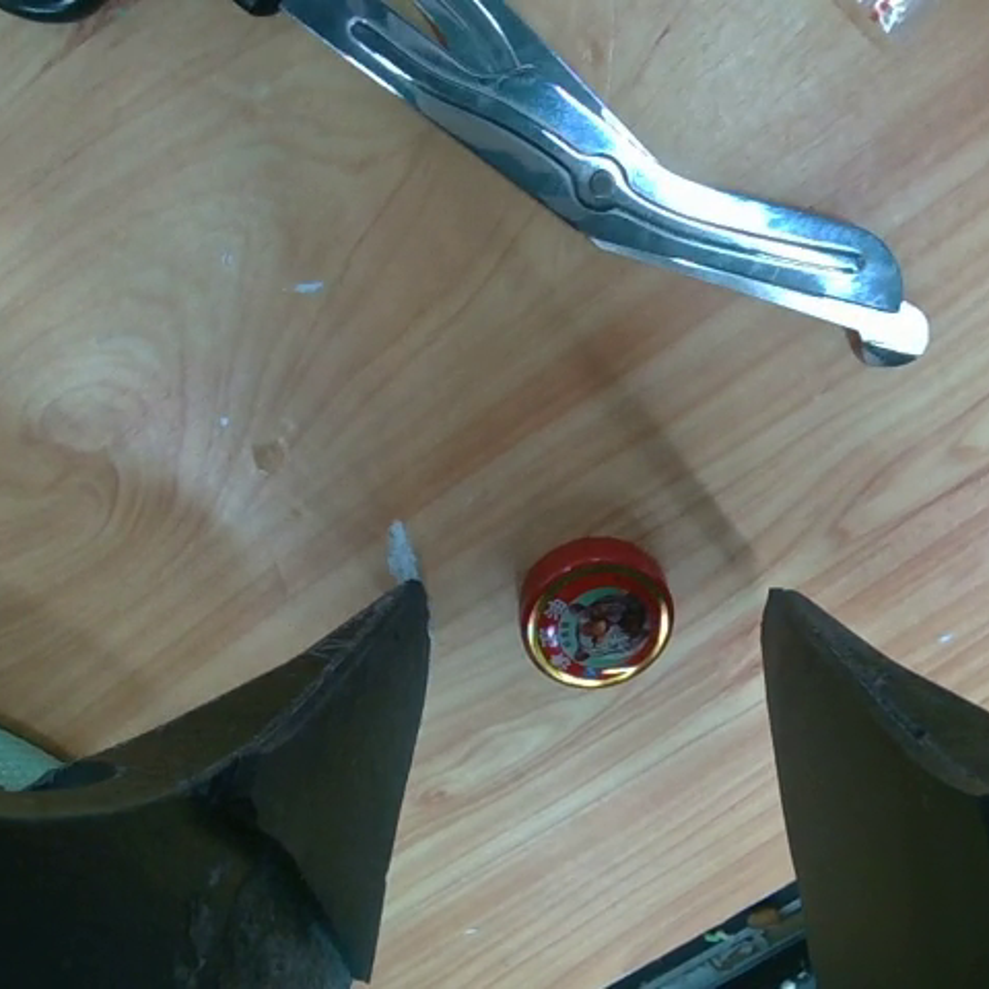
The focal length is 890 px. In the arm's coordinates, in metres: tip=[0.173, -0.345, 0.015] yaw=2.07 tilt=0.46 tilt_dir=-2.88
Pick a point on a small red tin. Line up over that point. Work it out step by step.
Small red tin: at (596, 615)
Where the gripper would land: (594, 607)
Offset right in the picture ~ 0.000 m
Offset up in the picture ~ 0.001 m
Picture right, in the arm's axes = (cos(yaw), sin(yaw)) = (cos(2.07), sin(2.07)) = (-0.479, 0.878)
Picture up, in the arm's axes = (-sin(yaw), cos(yaw)) = (-0.878, -0.479)
Move = offset right * picture right + offset up * picture up = 0.000 * (-0.479, 0.878) + 0.001 * (-0.878, -0.479) = (-0.001, 0.000) m
New position = tip + move = (0.173, -0.345) + (-0.001, 0.000) = (0.172, -0.345) m
Length of the move = sqrt((-0.001)**2 + 0.000**2) = 0.001 m
Lined up before the move (within 0.02 m)? 0.001 < 0.02, so yes
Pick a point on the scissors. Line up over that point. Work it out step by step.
Scissors: at (621, 174)
Where the gripper would land: (594, 607)
Offset right in the picture ~ 0.003 m
Offset up in the picture ~ 0.068 m
Picture right, in the arm's axes = (cos(yaw), sin(yaw)) = (cos(2.07), sin(2.07)) = (-0.479, 0.878)
Picture up, in the arm's axes = (-sin(yaw), cos(yaw)) = (-0.878, -0.479)
Move = offset right * picture right + offset up * picture up = 0.003 * (-0.479, 0.878) + 0.068 * (-0.878, -0.479) = (-0.061, -0.030) m
New position = tip + move = (0.173, -0.345) + (-0.061, -0.030) = (0.112, -0.375) m
Length of the move = sqrt((-0.061)**2 + (-0.030)**2) = 0.068 m
Lined up before the move (within 0.02 m)? 0.068 >= 0.02, so no
